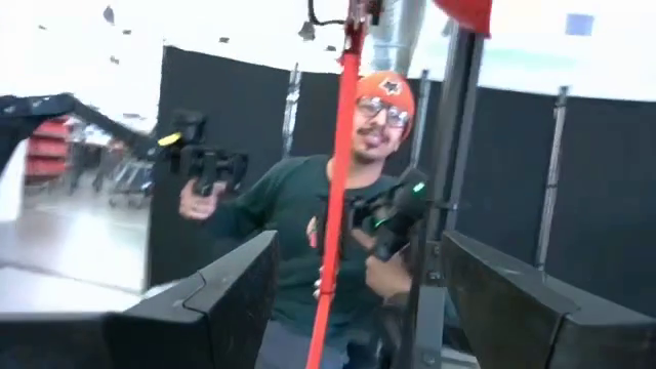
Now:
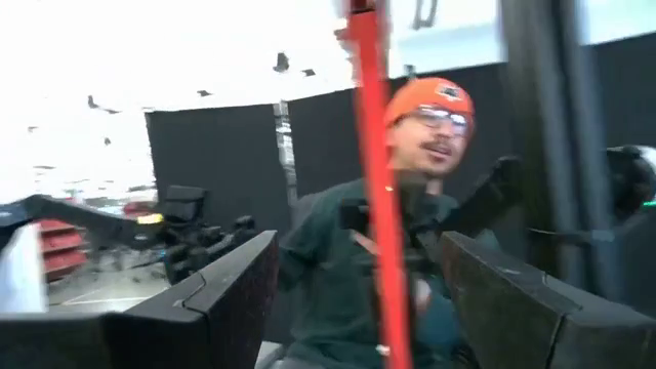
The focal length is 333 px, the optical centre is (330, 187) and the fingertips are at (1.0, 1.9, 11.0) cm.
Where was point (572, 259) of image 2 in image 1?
[435, 216]
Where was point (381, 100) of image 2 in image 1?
[353, 92]
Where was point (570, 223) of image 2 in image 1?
[439, 196]
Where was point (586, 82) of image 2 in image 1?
[470, 120]
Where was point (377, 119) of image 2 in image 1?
[348, 108]
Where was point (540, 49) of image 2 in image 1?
[453, 93]
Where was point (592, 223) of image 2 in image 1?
[450, 198]
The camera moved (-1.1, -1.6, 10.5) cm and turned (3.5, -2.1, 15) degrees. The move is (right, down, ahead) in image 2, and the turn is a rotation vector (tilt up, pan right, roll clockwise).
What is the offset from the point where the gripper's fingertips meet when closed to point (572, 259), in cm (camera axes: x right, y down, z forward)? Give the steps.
Match in image 1: (435, 216)
Lens distortion: small
Corrected for the turn = (435, 216) rotated by (-3.5, 2.1, -15) degrees = (456, 207)
Parallax in x = 456 - 572 = -116 px
Pixels from centre = 456 - 330 = 126 px
Depth = (focal length · move right - pixels from centre · move ahead) / parallax = (333 · (-1.1) - 126 · 10.5) / (-116) = (-366.3 - 1323) / (-116) = -1689.3 / (-116) = 14.6 cm
Right of the camera = (x - centre x) · depth / focal length = (572 - 330) · 14.6 / 333 = 10.6 cm
Down from the camera = (y - centre y) · depth / focal length = (259 - 187) · 14.6 / 333 = 3.2 cm
From the fingertips = (right, down, depth) - fingertips = (10.6, 3.2, 14.6) - (1.0, 1.9, 11.0) = (9.6, 1.3, 3.6) cm
Between the fingers? no
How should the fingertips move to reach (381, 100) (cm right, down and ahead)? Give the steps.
Match in image 1: (353, 92)
Lens distortion: small
Corrected for the turn = (353, 92) rotated by (-3.5, 2.1, -15) degrees = (342, 109)
Parallax in x = 342 - 381 = -39 px
Pixels from centre = 342 - 330 = 12 px
Depth = (focal length · move right - pixels from centre · move ahead) / parallax = (333 · (-1.1) - 12 · 10.5) / (-39) = (-366.3 - 126) / (-39) = -492.3 / (-39) = 12.6 cm
Right of the camera = (x - centre x) · depth / focal length = (381 - 330) · 12.6 / 333 = 1.9 cm
Down from the camera = (y - centre y) · depth / focal length = (100 - 187) · 12.6 / 333 = -3.3 cm
From the fingertips = (right, down, depth) - fingertips = (1.9, -3.3, 12.6) - (1.0, 1.9, 11.0) = (0.9, -5.2, 1.6) cm
Between the fingers? no
